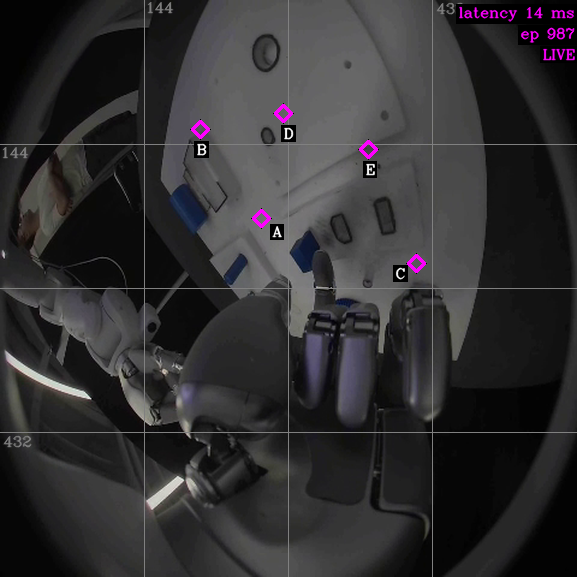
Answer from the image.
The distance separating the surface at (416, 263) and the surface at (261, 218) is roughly 167 mm.
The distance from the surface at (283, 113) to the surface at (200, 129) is 116 mm.
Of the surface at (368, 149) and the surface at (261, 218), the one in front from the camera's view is the surface at (368, 149).
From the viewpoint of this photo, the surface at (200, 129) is 134 mm away.
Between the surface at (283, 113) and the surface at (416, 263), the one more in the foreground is the surface at (283, 113).
